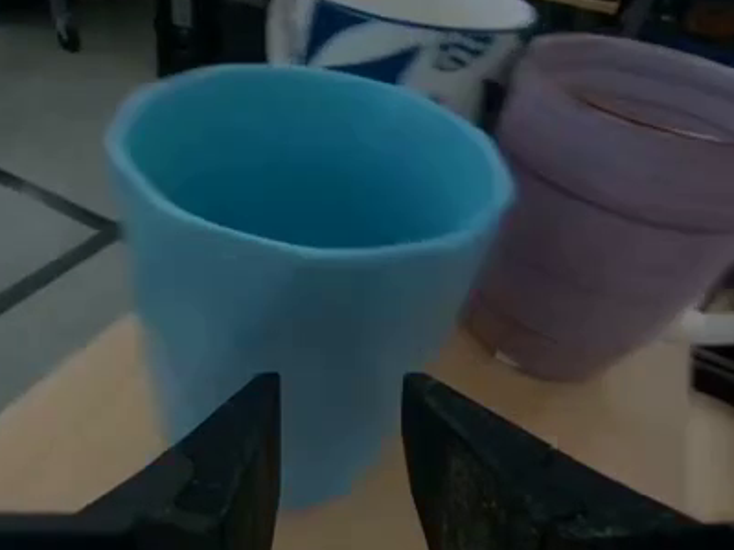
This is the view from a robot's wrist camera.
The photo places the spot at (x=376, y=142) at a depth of 16.7 centimetres.
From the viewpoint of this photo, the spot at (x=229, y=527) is 5.9 centimetres away.
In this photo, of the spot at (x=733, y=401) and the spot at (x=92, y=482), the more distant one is the spot at (x=733, y=401).
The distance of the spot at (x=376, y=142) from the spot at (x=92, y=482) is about 12.3 centimetres.
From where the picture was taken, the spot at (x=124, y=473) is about 16.0 centimetres away.
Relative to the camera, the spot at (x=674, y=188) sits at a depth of 16.9 centimetres.
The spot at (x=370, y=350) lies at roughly 11.9 centimetres from the camera.
